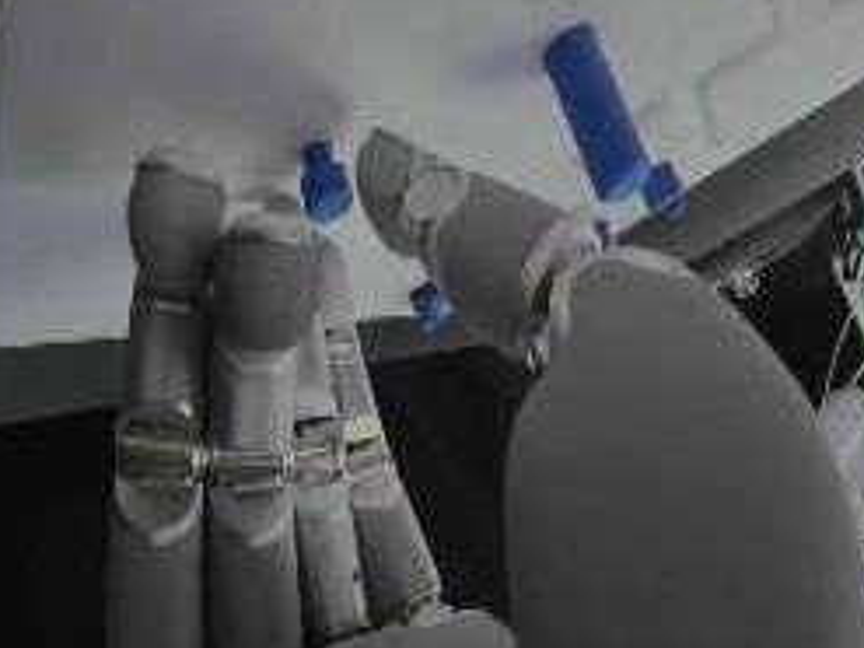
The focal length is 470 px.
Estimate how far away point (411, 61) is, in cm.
12.1
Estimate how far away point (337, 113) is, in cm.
12.7
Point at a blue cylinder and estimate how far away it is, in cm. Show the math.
Pixel: (606, 138)
Edge pixels: (565, 33), (629, 193)
Span in pixels = √((629 − 565)² + (193 − 33)²) = 172 px
Actual span ≈ 4.1 cm
Depth = focal length × actual span ÷ span in pixels = 470 × 4.1 ÷ 172 = 11.2 cm
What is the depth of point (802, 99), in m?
0.245
